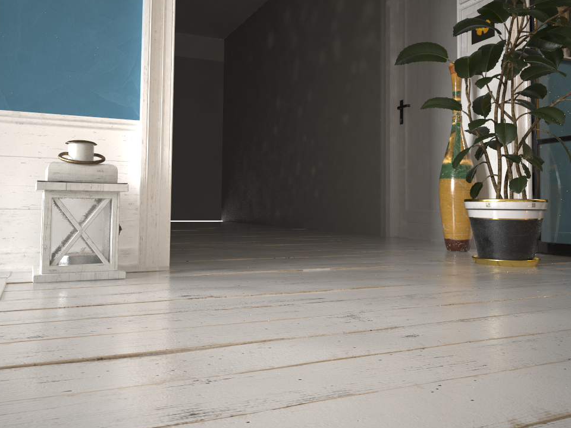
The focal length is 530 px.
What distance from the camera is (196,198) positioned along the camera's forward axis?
27.6ft

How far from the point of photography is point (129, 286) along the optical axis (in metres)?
1.65

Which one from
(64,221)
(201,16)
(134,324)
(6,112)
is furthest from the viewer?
(201,16)

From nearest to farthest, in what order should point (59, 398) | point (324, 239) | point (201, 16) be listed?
point (59, 398), point (324, 239), point (201, 16)

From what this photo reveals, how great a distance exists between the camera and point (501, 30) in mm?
3036

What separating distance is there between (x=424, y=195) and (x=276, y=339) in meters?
3.44

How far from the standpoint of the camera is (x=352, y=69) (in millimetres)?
4969

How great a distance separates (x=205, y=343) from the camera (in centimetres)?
99

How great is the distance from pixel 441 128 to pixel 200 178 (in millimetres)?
5059

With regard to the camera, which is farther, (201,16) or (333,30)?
(201,16)

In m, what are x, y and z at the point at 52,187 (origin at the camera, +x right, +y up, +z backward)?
(-0.75, 0.09, -1.69)

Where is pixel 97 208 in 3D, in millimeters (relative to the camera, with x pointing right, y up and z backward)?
(-636, 20, -1779)

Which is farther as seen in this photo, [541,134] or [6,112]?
[541,134]

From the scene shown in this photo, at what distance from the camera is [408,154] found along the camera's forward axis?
442 centimetres

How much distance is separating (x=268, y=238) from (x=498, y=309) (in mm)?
2817

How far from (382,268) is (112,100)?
1305mm

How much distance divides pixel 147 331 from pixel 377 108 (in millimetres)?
3878

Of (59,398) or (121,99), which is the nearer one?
(59,398)

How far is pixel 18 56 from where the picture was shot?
1.95m

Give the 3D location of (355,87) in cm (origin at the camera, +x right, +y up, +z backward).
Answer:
(67, 120, -491)

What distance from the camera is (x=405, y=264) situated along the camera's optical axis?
2379 mm

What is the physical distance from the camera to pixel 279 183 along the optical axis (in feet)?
21.3

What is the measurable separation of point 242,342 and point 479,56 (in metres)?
1.86
